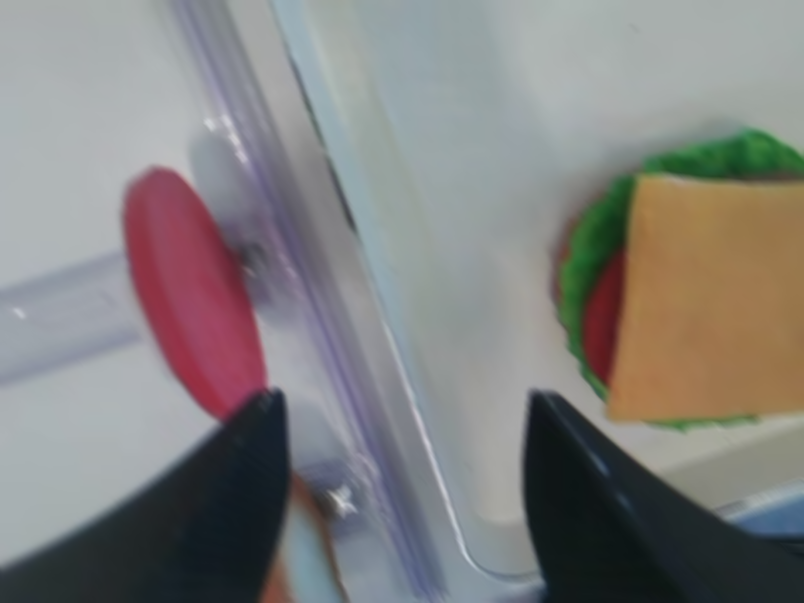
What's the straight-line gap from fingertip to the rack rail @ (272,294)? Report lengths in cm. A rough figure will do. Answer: 13 cm
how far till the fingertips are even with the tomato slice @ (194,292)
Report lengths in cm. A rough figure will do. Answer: 5 cm
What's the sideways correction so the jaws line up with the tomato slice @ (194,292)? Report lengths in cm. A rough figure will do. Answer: Left by 5 cm
